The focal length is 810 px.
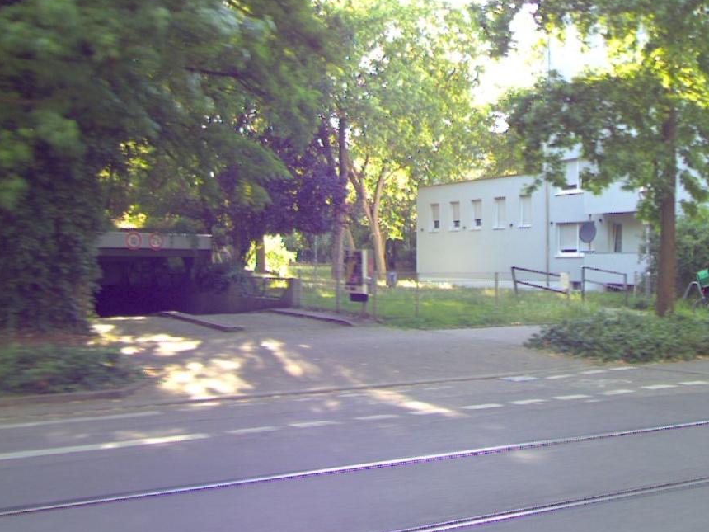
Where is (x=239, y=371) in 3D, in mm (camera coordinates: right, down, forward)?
(-1627, 1431, 11532)

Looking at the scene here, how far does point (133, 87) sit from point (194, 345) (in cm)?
513

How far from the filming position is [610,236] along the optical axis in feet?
116

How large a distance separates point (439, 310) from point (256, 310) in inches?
202

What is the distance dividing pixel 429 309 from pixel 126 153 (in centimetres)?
826

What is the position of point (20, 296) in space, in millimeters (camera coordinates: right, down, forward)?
(-6166, 532, 15009)

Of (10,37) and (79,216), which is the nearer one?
(10,37)

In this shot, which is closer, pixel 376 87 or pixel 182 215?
pixel 182 215

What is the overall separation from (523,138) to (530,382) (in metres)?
6.02

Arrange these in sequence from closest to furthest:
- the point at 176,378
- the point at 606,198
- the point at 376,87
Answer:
the point at 176,378, the point at 606,198, the point at 376,87

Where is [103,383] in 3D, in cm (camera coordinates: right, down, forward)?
(-315, 142, 1024)

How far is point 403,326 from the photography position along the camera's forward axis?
1759 centimetres

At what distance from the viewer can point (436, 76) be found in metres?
47.2

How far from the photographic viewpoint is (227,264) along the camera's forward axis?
28.9 meters

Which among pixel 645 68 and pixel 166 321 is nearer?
pixel 645 68

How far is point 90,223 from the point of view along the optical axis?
15.7 meters

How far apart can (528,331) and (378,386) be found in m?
6.79

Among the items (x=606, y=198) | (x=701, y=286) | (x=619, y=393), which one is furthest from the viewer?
(x=606, y=198)

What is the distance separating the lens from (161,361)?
12211mm

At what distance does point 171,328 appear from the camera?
17.0 metres

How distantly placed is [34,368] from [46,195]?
612 cm

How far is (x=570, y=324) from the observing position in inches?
572

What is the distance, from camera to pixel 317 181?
98.9ft
